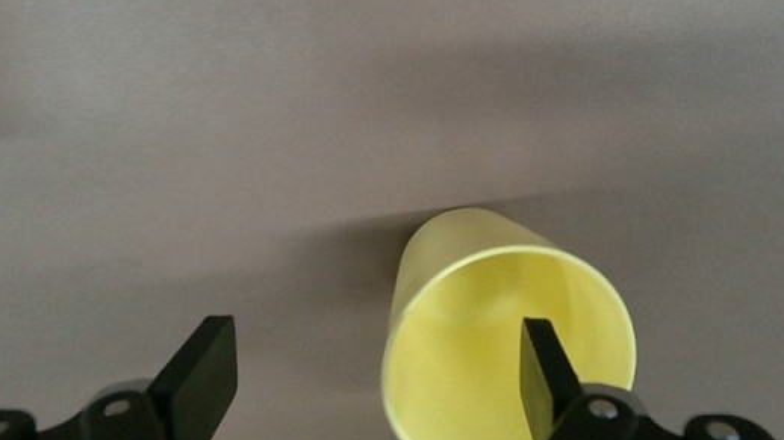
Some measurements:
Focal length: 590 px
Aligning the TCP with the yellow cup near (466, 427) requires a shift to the right.
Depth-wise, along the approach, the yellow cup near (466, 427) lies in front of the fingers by 3.0 cm.
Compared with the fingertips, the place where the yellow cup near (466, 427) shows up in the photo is lower.
